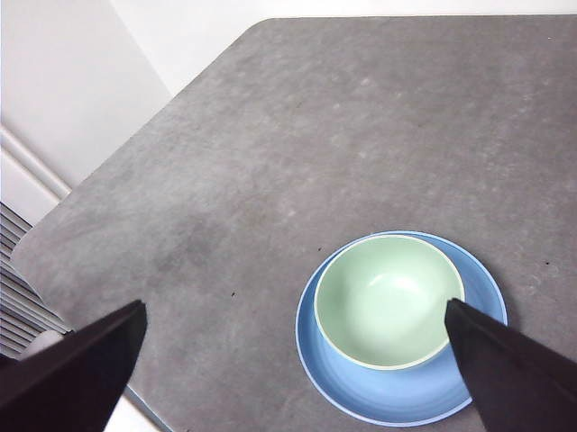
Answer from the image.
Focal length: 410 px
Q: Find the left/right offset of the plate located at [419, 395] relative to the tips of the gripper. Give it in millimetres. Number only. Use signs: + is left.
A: -109
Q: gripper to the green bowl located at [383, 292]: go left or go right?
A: right
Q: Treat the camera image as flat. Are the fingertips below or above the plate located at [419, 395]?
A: above
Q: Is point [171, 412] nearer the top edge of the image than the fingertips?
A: no
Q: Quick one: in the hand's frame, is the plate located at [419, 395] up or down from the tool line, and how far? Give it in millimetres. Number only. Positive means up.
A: -209
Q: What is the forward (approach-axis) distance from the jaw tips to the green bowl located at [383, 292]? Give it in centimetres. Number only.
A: 27.1
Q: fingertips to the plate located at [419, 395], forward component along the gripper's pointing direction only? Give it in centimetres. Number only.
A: 17.5
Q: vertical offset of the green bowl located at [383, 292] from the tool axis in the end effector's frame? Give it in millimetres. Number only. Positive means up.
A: -164
